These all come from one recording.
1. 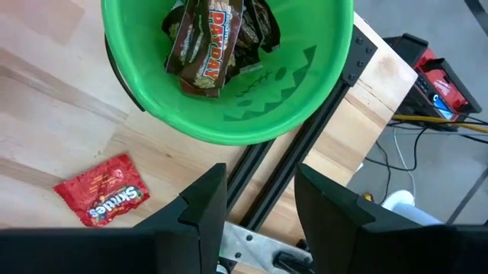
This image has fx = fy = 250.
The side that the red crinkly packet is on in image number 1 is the left.
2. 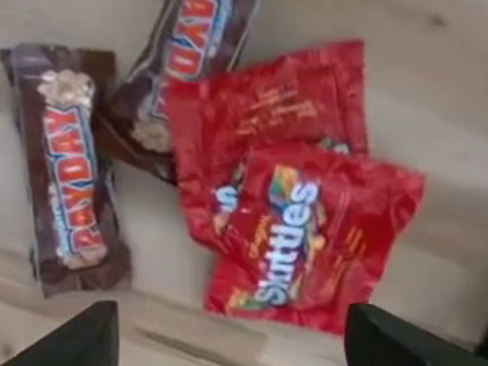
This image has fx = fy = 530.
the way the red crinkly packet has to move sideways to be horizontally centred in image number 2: left.
